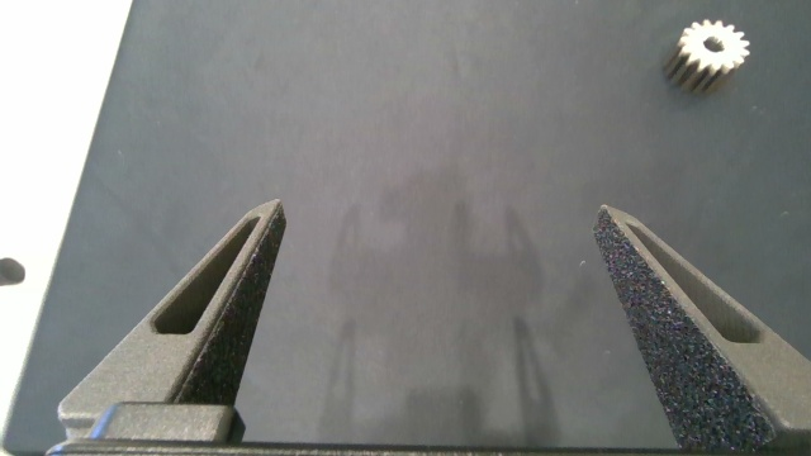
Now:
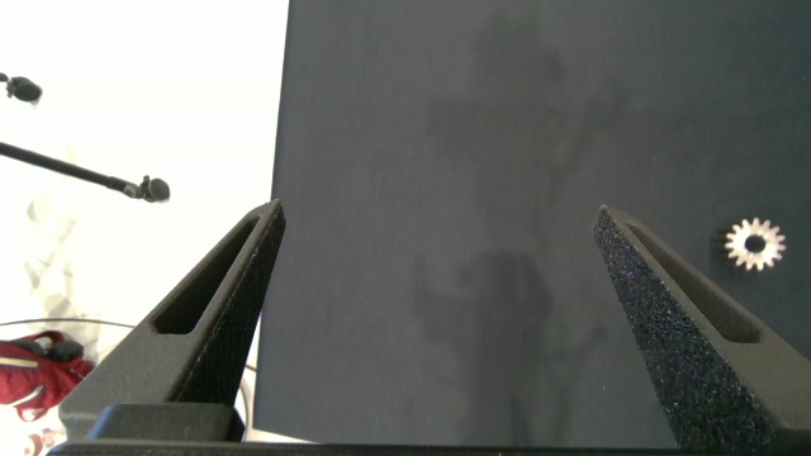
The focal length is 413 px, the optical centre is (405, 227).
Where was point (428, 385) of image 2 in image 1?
[323, 308]
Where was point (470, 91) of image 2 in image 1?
out of view
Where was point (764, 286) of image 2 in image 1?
[737, 105]
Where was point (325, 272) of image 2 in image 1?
[168, 170]
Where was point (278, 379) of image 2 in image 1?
[66, 343]
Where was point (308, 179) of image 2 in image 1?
[157, 62]
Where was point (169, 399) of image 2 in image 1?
on the gripper
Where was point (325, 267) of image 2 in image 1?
[168, 164]
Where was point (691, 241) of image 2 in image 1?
[639, 75]
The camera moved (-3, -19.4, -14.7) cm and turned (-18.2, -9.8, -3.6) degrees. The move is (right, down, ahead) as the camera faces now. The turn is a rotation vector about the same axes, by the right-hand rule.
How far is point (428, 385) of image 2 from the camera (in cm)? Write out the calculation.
In image 1: (323, 308)
Lens distortion: small
With the camera's turn undone = (323, 308) rotated by (18.2, 9.8, 3.6) degrees = (395, 172)
Parallax in y = 172 - 385 = -213 px
Pixels from centre = 172 - 227 = -55 px
Depth = (focal length · move down - pixels from centre · move ahead) / parallax = (413 · (-19.4) - (-55) · (-14.7)) / (-213) = (-8012.2 - 808.5) / (-213) = -8820.7 / (-213) = 41.4 cm
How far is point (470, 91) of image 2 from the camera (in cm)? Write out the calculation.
In image 1: out of view, so can't triangulate
Depth ≈ 41.2 cm
